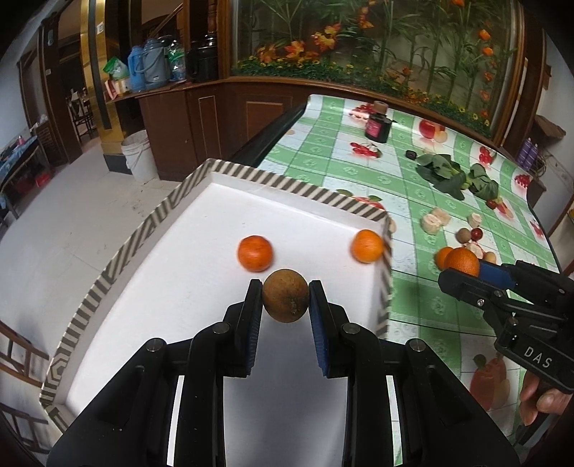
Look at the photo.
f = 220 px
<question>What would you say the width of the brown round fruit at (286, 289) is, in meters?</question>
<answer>0.023 m</answer>
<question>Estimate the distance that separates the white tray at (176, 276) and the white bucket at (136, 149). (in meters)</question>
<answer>1.679 m</answer>
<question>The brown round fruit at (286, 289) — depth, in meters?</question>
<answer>0.107 m</answer>
